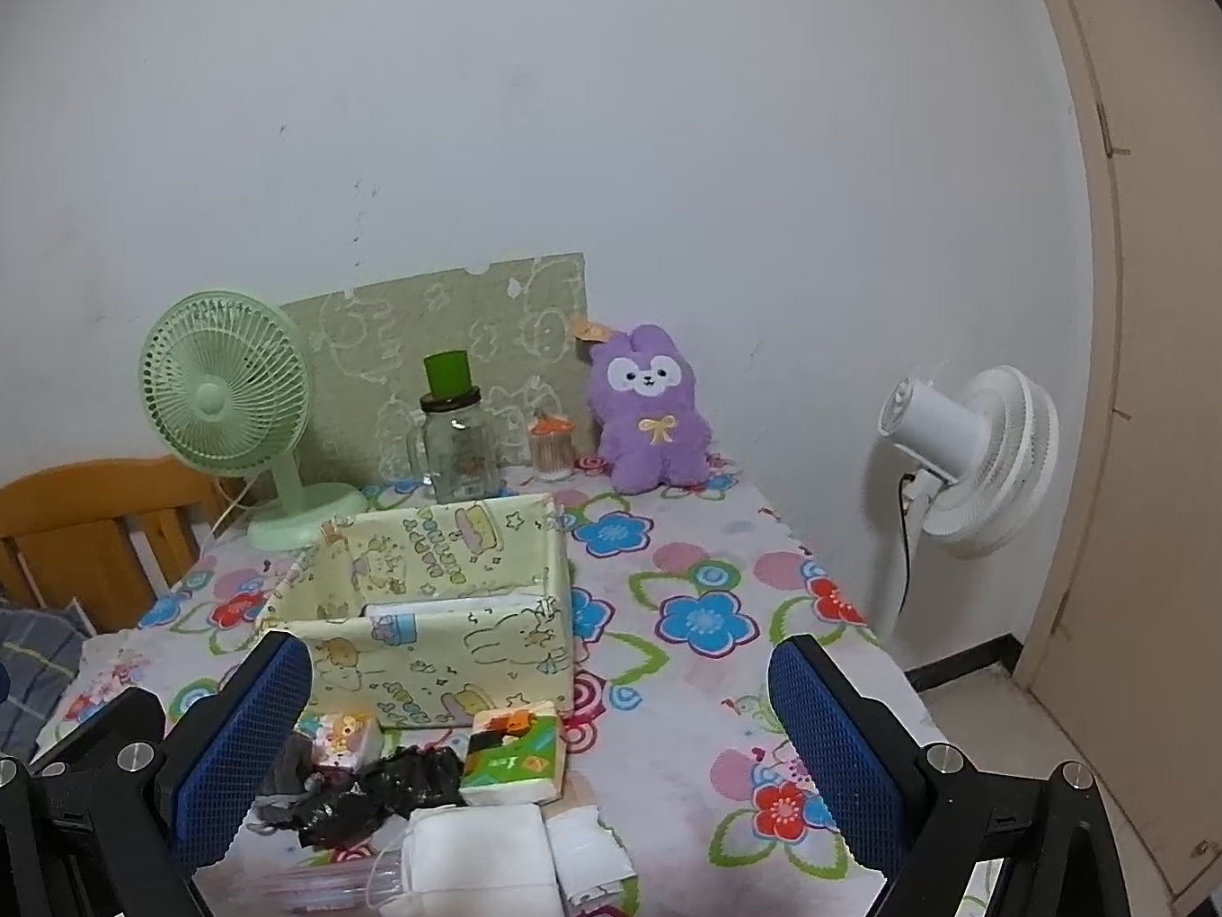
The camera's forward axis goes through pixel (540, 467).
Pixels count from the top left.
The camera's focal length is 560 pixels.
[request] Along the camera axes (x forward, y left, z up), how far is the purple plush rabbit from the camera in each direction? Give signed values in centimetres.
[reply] (64.5, -12.1, 11.7)
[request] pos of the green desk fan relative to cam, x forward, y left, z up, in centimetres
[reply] (50.1, 32.3, 10.2)
